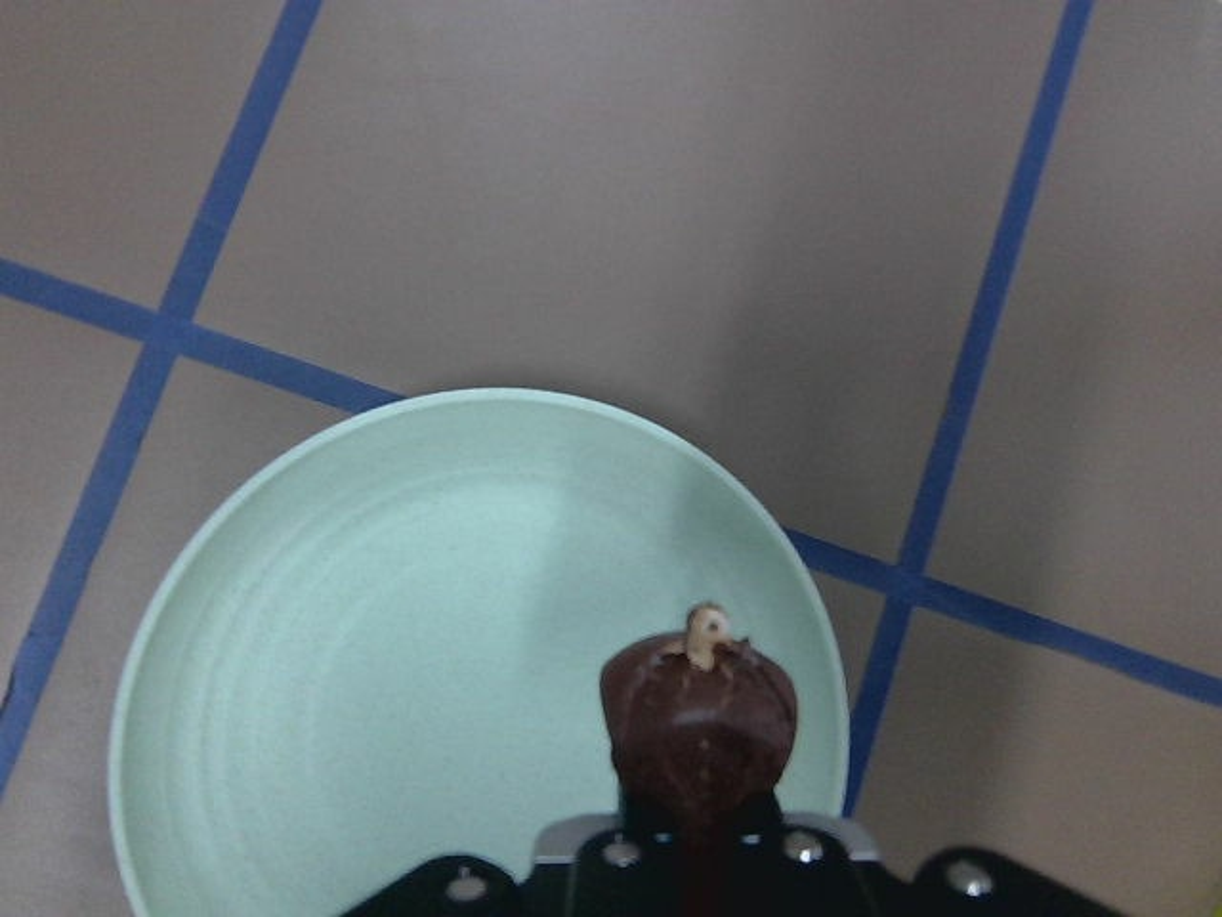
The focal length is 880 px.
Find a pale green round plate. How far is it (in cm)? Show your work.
Location: (358, 696)
Edges: (118, 705), (806, 573)
Apparent size = sqrt((806 - 118)^2 + (705 - 573)^2) = 701 px
Real size: about 19.4 cm
Depth = focal length * real size / apparent size = 880 * 19.4 / 701 = 24.4 cm
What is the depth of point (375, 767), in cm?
26.4
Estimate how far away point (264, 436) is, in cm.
26.6
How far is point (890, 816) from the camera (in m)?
0.291
